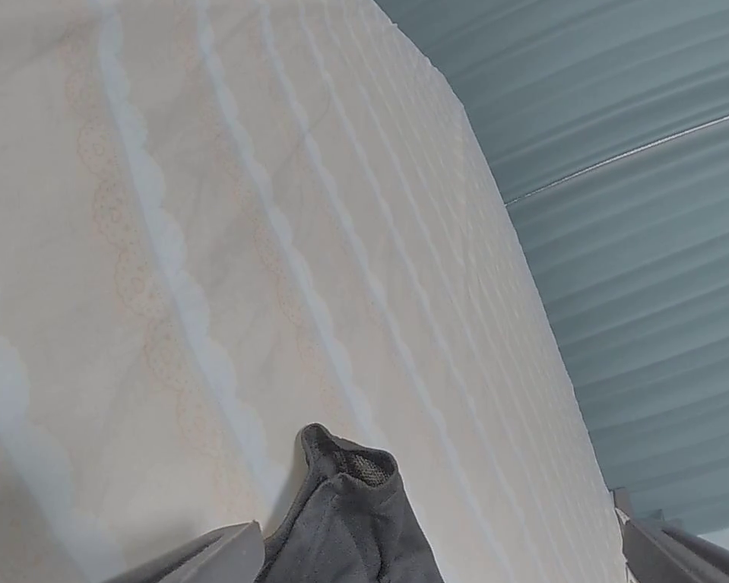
Prompt: Work out how far the surface at (269, 353) is from the camera's viewpoint. [cm] Number only.
Response: 19.1

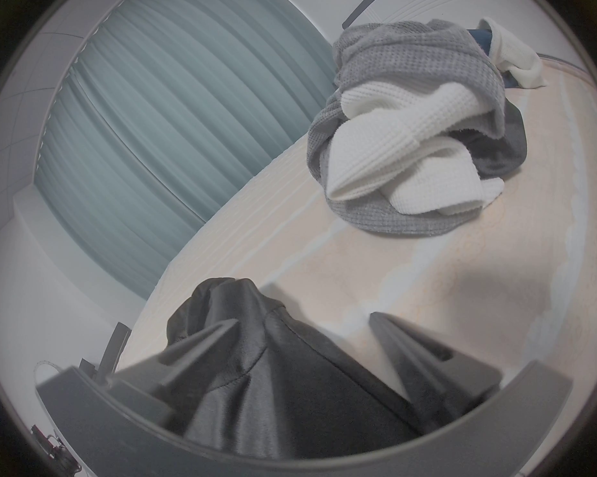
Prompt: Work out how far the surface at (434, 305) is from the camera's viewpoint. [cm] Number only.
Response: 6.2

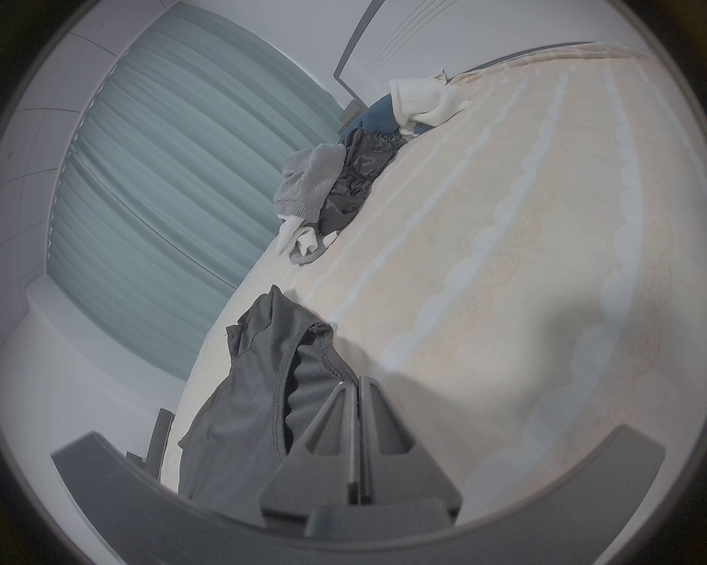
Prompt: Work out how far the surface at (189, 327) is from the camera's viewpoint. [cm] Number only.
Response: 149.4

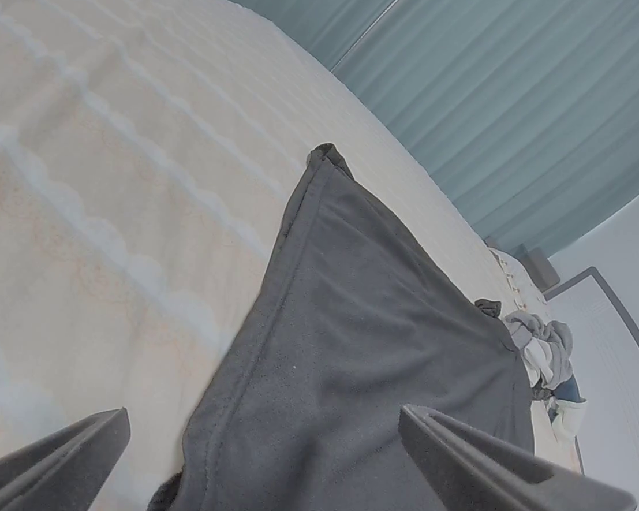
Prompt: Work out how far the surface at (240, 133) is from the camera's viewpoint. [cm] Number only.
Response: 27.1

